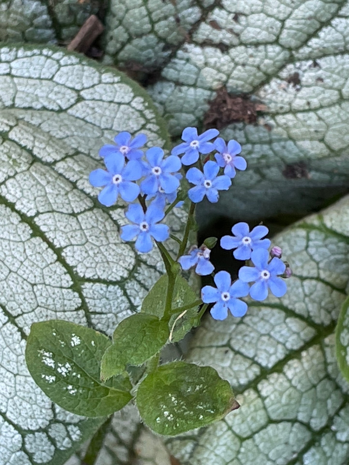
[request] Need the closer of the green leaf at pixel column 74, row 368 and the point at column 282, row 307 to the camera.
[reply] The closer one is the green leaf at pixel column 74, row 368.
[request] Need the closer of the point at column 303, row 201 and the green flower stem at pixel column 186, row 230 to the camera.
[reply] The closer one is the green flower stem at pixel column 186, row 230.
[request] Need the closer of the point at column 284, row 27 and the point at column 60, row 376 to the camera.
[reply] The closer one is the point at column 60, row 376.
[request] In this picture, how far from the camera is the blue flower at pixel column 264, row 275?
[reply] The camera is 10.9 centimetres from the blue flower at pixel column 264, row 275.
[request] i need the depth for the forget-me-not flower at pixel column 117, row 180
[reply] 10.8 centimetres, roughly.
[request] What's the length of the vector from the blue flower at pixel column 264, row 275 to the green leaf at pixel column 74, row 368?
[reply] approx 3.6 centimetres
